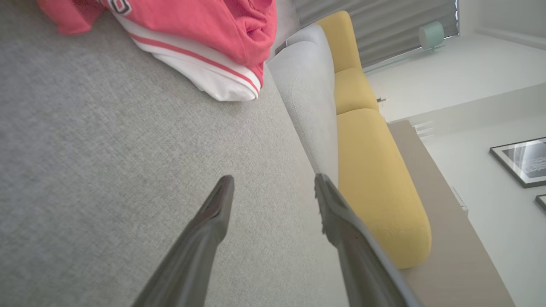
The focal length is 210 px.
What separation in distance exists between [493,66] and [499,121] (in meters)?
0.688

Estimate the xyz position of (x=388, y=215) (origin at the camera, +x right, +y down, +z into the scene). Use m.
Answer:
(0.464, 0.214, 0.826)

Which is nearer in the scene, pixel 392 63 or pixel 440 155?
pixel 440 155

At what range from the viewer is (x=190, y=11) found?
0.463 feet

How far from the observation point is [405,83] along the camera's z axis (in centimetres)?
236.7

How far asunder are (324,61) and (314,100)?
896 mm

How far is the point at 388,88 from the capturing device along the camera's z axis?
243.4 centimetres

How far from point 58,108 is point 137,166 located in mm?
47

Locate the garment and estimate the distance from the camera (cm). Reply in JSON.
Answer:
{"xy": [204, 33], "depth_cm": 14.6}

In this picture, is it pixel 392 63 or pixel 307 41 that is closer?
pixel 307 41

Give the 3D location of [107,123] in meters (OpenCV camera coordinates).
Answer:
(-0.095, -0.022, 0.117)

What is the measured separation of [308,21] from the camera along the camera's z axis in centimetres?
321.1

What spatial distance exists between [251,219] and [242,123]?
0.348 feet

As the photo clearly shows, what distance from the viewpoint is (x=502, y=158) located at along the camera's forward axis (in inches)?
55.44

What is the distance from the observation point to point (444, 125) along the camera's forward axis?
70.62 inches

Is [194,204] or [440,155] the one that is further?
[440,155]

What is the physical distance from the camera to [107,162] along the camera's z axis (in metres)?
0.114

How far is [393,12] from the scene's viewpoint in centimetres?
291.3
